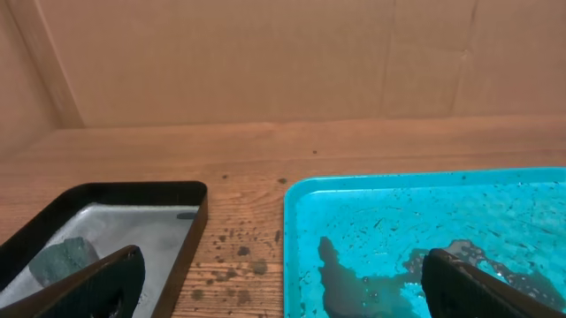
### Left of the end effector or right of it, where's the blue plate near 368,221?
right

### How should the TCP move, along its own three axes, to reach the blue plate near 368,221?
right: 0.099 meters; down: 0.139 meters; forward: 0.198 meters

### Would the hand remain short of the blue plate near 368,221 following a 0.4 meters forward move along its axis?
no

